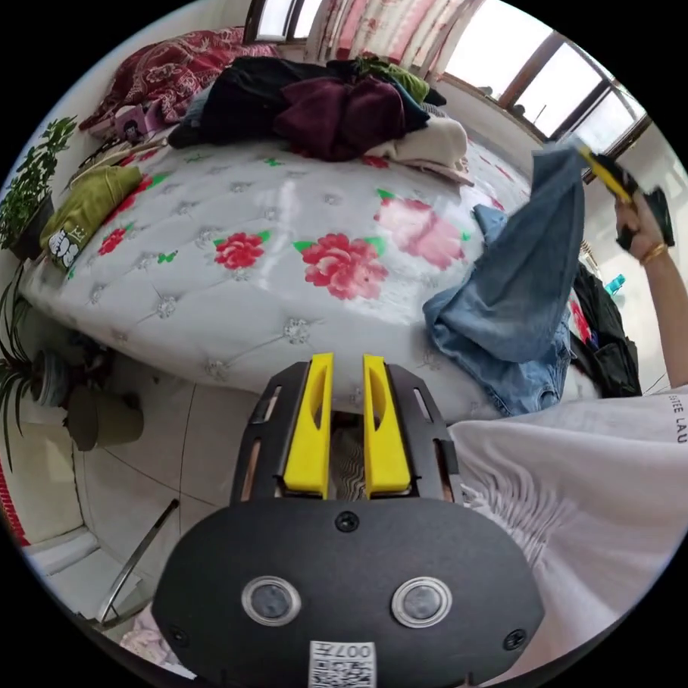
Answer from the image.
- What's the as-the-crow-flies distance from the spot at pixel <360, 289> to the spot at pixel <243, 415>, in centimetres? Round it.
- The distance is about 88 centimetres.
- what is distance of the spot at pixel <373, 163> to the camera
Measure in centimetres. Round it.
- 43 centimetres from the camera.
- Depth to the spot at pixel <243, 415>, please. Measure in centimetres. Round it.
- The spot at pixel <243, 415> sits about 89 centimetres away.
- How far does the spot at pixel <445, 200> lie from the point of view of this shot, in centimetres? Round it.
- 44 centimetres, roughly.
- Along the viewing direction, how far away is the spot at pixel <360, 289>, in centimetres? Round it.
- 29 centimetres from the camera.
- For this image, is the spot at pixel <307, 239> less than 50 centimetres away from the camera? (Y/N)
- Y
